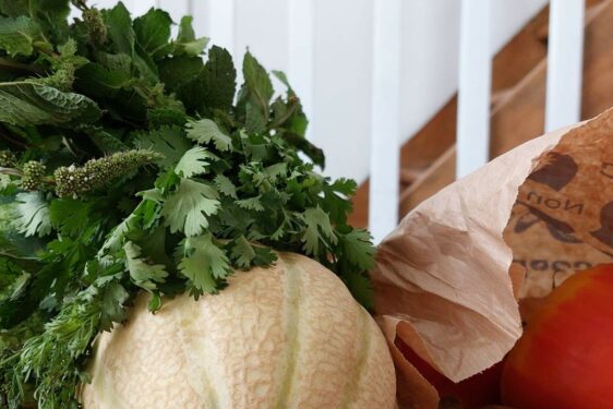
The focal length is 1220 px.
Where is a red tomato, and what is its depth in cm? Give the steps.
Location: (460, 389)
Edge pixels: (396, 344), (499, 397)
Size in the image = √((499 - 396)² + (397 - 344)²) = 116 px
True size ≈ 5.7 cm
Distance from the camera = focal length × true size / size in the image = 1220 × 5.7 / 116 = 59.9 cm
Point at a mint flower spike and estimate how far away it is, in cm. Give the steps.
Location: (100, 172)
Edge pixels: (55, 188), (160, 154)
Size in the image = √((160 - 55)² + (188 - 154)²) = 110 px
True size ≈ 4.5 cm
Distance from the camera = focal length × true size / size in the image = 1220 × 4.5 / 110 = 49.9 cm
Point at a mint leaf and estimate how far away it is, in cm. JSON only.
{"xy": [34, 104], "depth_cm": 52.8}
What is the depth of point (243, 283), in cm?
48.4
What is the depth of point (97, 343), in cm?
49.3
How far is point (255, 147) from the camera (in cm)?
54.8
